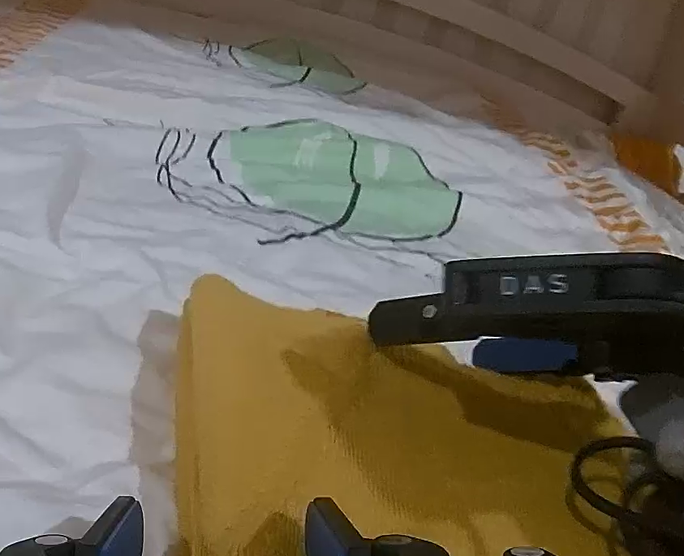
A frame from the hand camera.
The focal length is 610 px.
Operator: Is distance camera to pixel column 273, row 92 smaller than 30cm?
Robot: nope
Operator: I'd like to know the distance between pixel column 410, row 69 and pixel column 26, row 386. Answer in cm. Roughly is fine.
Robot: 111cm
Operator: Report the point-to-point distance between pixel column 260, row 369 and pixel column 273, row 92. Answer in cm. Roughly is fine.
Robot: 61cm
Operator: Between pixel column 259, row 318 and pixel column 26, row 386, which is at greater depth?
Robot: pixel column 259, row 318
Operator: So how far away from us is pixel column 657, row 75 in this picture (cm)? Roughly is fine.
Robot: 138cm
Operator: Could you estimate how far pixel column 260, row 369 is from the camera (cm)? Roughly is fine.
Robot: 21cm
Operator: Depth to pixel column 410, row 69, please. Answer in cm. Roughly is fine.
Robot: 117cm
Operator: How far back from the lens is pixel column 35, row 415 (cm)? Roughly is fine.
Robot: 18cm
